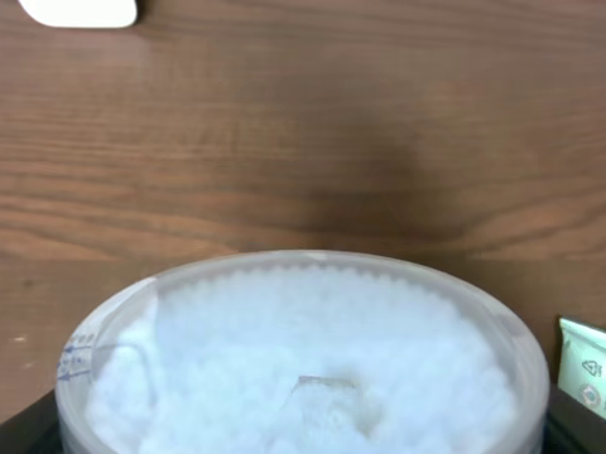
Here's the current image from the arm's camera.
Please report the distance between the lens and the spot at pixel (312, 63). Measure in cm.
34.2 cm

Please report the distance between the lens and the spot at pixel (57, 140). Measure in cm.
30.4 cm

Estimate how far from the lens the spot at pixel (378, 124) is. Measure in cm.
32.7 cm

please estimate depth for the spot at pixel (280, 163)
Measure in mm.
310 mm

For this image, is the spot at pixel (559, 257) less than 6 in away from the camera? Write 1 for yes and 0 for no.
0

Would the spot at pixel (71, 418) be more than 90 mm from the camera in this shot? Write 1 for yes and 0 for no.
0

